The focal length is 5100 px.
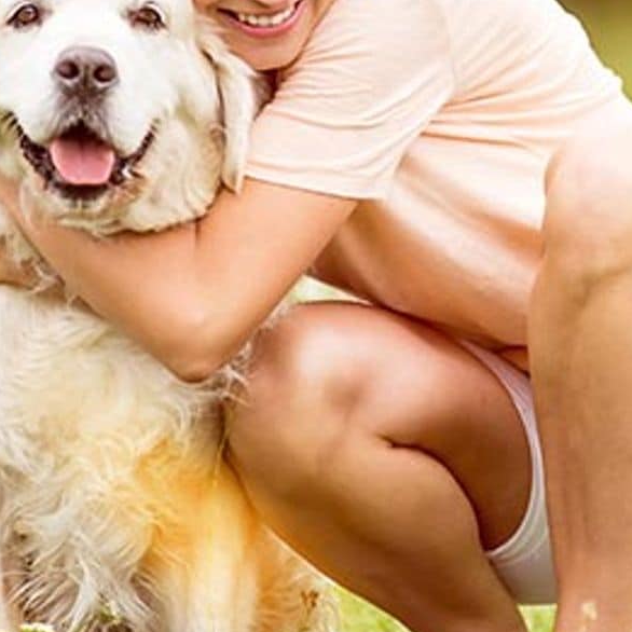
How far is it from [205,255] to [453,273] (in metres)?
0.43

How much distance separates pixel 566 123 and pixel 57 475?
86 centimetres

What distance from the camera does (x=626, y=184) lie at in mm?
6381

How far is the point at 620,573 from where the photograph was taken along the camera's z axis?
657 centimetres

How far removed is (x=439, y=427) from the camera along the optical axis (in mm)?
6868

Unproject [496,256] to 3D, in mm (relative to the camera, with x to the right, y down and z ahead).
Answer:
(244, -81, 6876)

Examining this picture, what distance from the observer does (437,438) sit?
22.6 feet

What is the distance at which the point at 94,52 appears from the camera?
245 inches

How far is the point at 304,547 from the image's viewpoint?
6.99m

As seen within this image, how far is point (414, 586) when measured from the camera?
7.01m

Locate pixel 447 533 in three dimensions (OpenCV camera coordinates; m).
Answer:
(0.18, 0.29, 6.90)

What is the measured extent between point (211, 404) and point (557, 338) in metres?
0.61

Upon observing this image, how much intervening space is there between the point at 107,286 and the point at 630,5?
40.8 m

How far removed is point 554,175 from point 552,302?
0.53ft

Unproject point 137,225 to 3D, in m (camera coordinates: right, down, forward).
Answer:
(-0.23, -0.12, 6.60)

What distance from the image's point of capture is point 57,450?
22.4ft

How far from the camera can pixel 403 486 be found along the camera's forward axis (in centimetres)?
680

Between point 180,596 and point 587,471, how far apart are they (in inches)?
30.0
